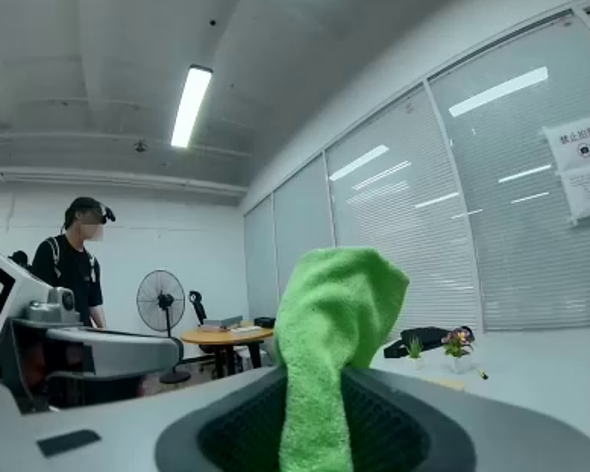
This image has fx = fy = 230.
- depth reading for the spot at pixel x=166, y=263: 3.27 metres.
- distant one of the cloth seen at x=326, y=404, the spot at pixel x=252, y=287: The spot at pixel x=252, y=287.
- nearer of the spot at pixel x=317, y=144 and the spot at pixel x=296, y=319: The spot at pixel x=296, y=319.
